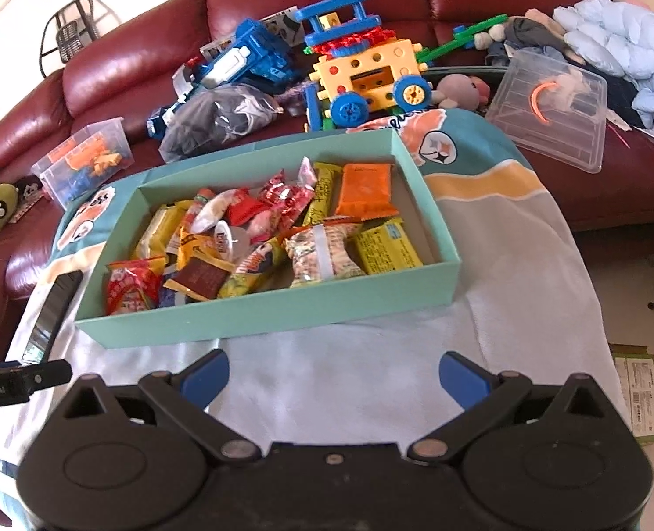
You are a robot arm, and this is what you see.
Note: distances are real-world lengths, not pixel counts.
the spot at pixel x=244, y=355 to the spot at pixel x=460, y=442 straight line	25cm
the spot at pixel x=296, y=209 to the spot at pixel x=453, y=165 straight line	23cm
the spot at pixel x=417, y=314 to the spot at pixel x=296, y=482 straight line	25cm
the spot at pixel x=453, y=165 depth estimate	42cm
